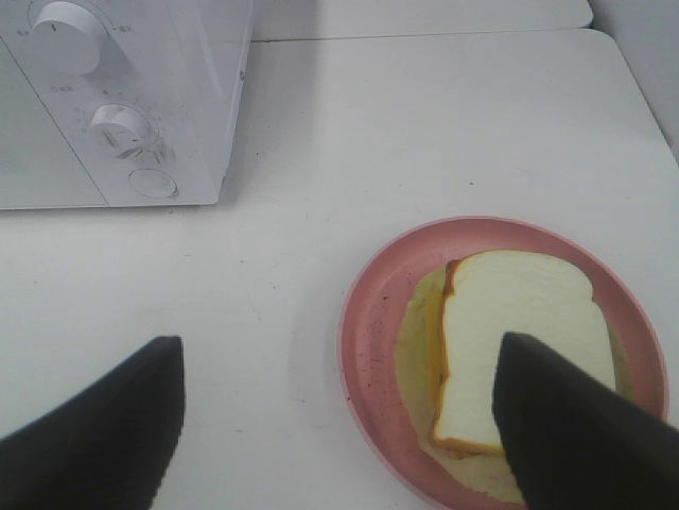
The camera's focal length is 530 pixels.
Q: In this wrist-cam shot, is the pink plate seen at column 383, row 287 on the left or the right side of the fingers?
A: right
Q: Give me the in-plane correction for aiming the gripper at the microwave seen at column 121, row 89. Answer in cm.
A: left by 13.6, up by 3.6
Q: The gripper must shift which way to line up with the round button seen at column 69, row 37, left or right?
A: left
